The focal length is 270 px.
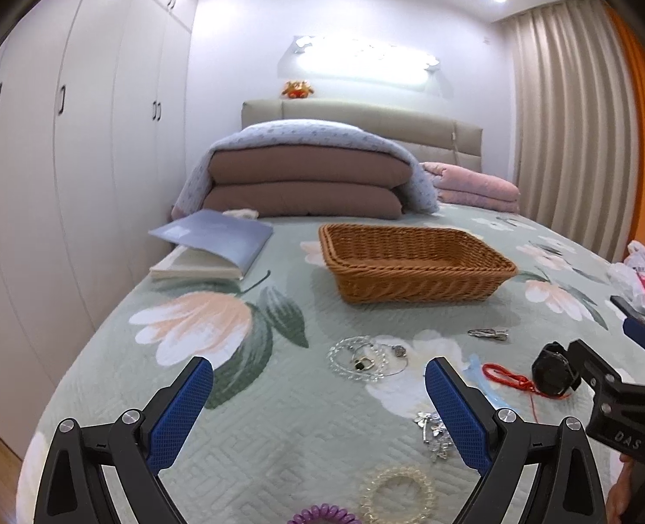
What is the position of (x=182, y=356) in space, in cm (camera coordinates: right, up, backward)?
(-14.2, -9.3, -23.1)

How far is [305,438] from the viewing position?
163mm

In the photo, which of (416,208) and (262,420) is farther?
(416,208)

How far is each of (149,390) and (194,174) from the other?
68.9 centimetres

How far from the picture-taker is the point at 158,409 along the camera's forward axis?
6.4cm

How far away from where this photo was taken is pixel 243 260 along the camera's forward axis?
42.0 centimetres

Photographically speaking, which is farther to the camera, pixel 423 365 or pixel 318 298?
pixel 318 298

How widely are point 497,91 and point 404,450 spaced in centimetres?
283.3

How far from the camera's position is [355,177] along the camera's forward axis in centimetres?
78.7

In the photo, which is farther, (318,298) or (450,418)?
(318,298)

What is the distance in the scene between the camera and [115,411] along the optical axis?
15.3 cm

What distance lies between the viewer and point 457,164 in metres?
1.832

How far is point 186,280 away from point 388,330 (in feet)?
1.021

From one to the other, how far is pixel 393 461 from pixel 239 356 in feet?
0.561

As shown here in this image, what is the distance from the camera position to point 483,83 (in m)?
1.696

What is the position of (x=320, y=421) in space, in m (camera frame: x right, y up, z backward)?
(-0.001, -0.121, -0.177)

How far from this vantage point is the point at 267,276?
1.326 feet

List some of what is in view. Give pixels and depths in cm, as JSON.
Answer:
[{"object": "bed", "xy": [283, 424], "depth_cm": 17.4}]
